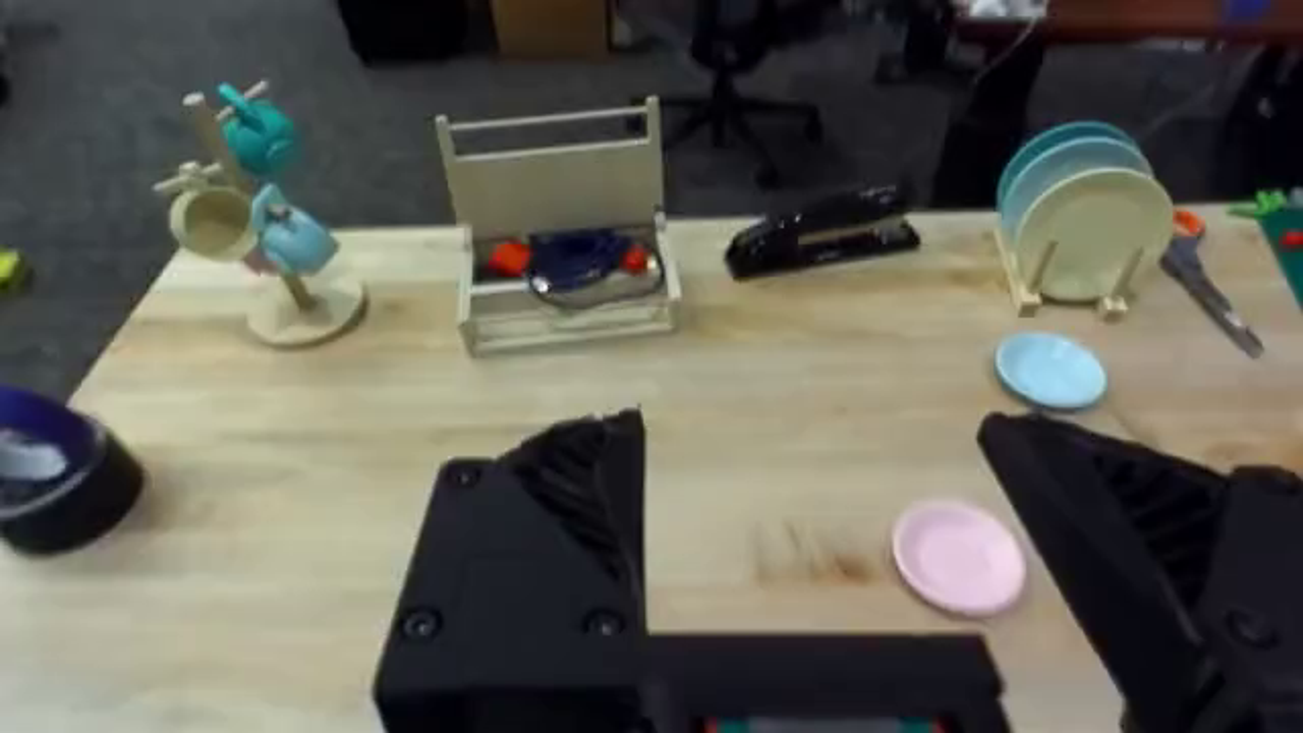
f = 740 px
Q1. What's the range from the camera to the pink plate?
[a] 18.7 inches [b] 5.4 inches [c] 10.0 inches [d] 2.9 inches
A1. [a]

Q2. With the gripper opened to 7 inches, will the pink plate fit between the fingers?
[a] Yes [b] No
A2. [a]

